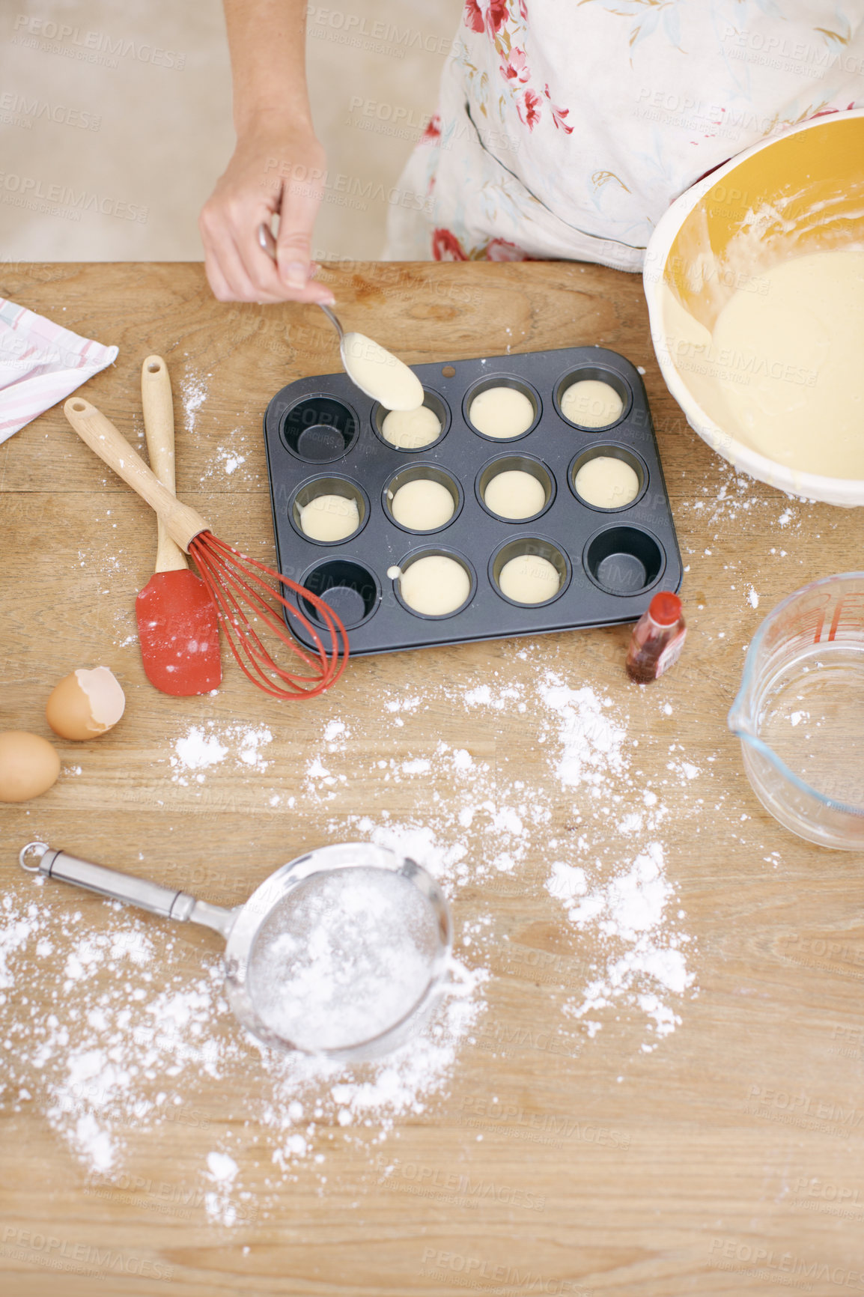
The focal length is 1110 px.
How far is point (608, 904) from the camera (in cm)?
64.9
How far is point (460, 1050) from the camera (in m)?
0.619
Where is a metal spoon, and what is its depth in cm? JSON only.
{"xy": [366, 350], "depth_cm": 73.2}
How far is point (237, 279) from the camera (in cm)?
70.1
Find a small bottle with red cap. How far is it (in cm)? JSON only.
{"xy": [656, 639], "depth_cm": 64.8}
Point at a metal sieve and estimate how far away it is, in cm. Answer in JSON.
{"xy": [310, 928], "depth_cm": 63.5}
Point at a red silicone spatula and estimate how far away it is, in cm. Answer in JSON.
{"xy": [171, 579], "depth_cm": 71.3}
